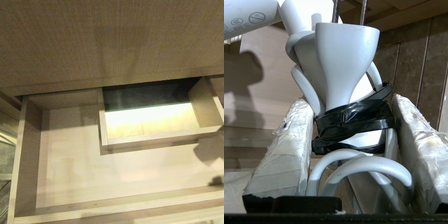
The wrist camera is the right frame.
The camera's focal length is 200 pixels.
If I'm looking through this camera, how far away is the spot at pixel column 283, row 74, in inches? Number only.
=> 19.9
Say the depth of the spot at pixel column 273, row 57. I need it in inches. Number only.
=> 19.2
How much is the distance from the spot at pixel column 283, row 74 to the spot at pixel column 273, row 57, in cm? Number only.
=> 4.5
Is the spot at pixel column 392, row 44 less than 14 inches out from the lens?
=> No
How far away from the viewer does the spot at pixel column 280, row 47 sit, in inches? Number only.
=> 19.5
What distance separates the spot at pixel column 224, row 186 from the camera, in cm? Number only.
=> 66.0
